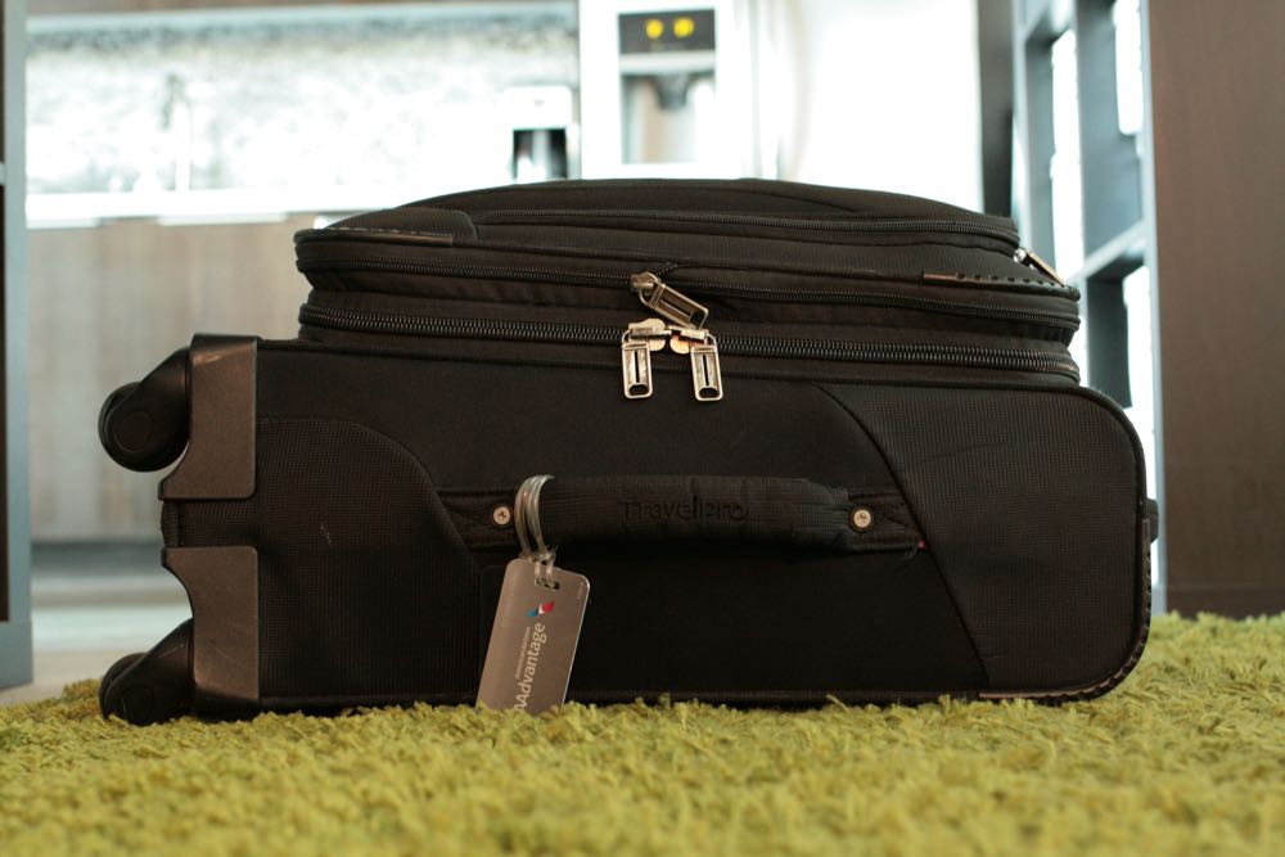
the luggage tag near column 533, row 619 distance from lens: 1080mm
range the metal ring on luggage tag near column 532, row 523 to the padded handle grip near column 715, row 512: 95mm
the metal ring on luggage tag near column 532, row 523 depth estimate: 1071mm
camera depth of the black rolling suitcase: 1104mm
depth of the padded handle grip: 1068mm
